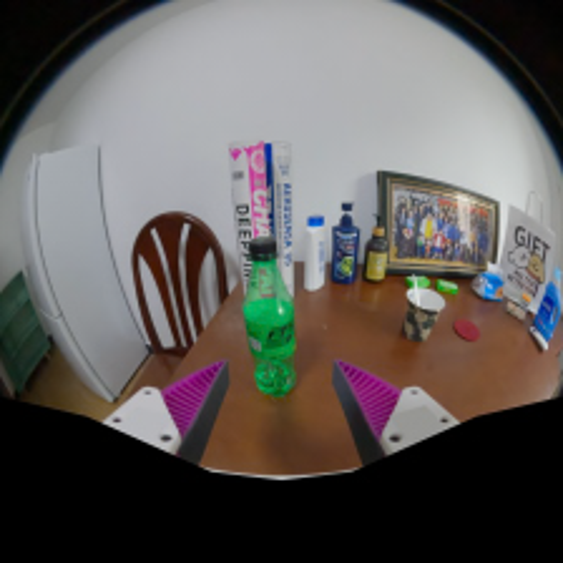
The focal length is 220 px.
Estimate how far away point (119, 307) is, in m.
1.04
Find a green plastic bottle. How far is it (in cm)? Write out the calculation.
Pixel: (267, 312)
Endpoints: (245, 318), (293, 315)
Apparent span = √((293 − 245)² + (318 − 315)²) = 48 px
True span ≈ 5.6 cm
Depth = focal length × true span / apparent span = 220 × 5.6 / 48 = 25.7 cm
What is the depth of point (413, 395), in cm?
8.7
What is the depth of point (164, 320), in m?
1.08
